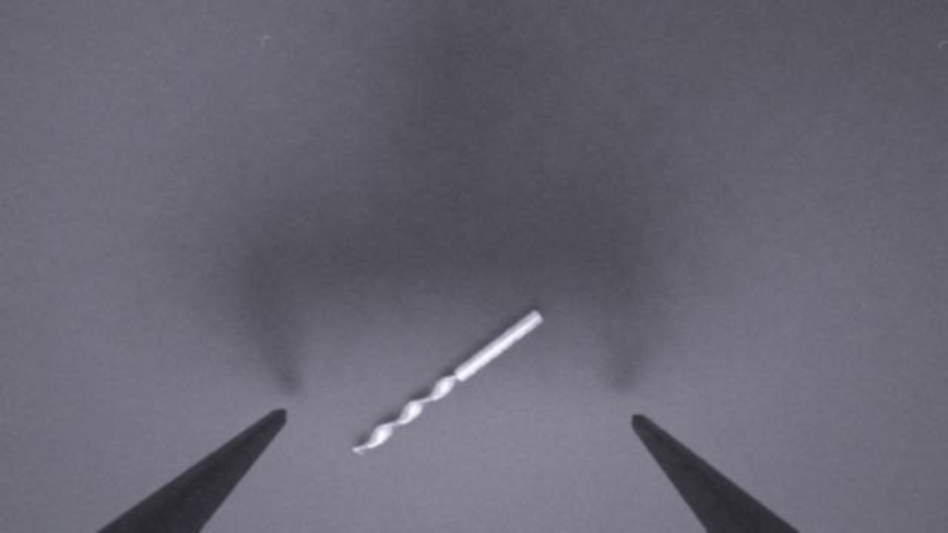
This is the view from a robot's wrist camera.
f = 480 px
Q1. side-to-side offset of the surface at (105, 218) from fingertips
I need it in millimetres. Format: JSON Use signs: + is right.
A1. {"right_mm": -112}

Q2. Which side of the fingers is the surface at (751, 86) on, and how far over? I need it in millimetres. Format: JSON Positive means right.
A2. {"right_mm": 96}

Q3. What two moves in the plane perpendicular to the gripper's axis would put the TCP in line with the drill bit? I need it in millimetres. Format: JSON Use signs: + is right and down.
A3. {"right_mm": -1, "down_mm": -10}

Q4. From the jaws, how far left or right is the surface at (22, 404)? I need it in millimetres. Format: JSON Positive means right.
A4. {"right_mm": -143}

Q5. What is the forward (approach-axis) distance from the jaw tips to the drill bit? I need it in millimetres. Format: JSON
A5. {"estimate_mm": 10}

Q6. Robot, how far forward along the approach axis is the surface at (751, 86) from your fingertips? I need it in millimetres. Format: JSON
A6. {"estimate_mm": 17}

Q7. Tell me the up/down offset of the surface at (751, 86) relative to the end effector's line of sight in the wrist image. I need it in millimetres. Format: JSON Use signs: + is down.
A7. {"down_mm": -105}

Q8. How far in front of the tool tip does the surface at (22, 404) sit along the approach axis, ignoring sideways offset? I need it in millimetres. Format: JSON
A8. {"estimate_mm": 11}

